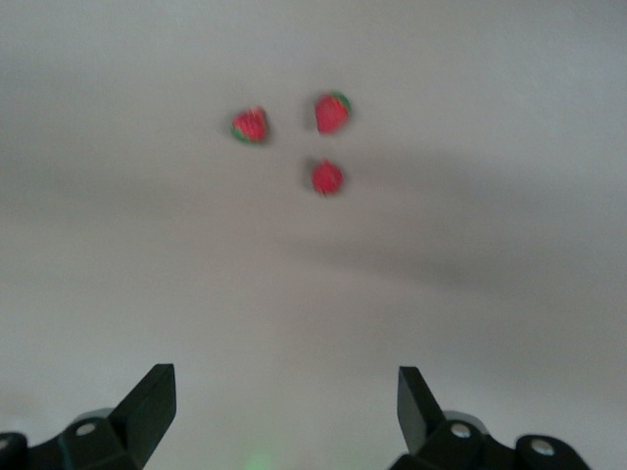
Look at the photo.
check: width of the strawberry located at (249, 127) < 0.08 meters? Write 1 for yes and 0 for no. 1
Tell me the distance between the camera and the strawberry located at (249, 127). ~0.358 meters.
